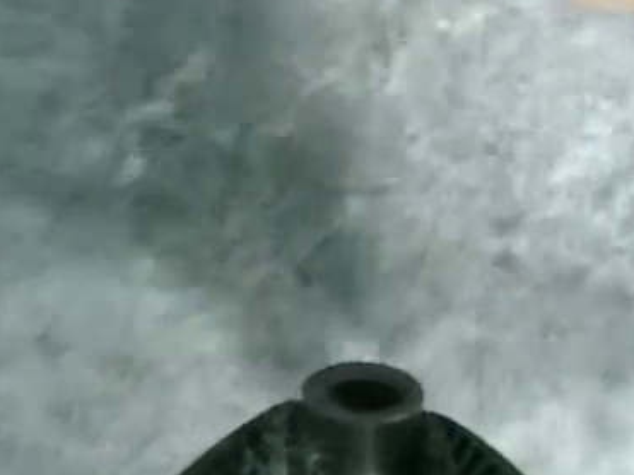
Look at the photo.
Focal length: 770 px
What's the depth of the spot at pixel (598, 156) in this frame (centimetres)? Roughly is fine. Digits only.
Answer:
14
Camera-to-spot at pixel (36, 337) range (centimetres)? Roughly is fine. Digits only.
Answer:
16
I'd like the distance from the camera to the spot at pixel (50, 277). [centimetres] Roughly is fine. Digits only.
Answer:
16
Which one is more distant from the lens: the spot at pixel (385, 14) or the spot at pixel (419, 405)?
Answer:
spot at pixel (385, 14)
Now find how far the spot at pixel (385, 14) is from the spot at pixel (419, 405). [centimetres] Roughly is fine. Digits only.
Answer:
7
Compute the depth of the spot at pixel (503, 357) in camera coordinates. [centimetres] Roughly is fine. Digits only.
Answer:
15
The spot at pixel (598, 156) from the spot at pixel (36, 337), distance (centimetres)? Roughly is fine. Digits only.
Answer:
12
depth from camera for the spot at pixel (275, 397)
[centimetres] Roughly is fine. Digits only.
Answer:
16
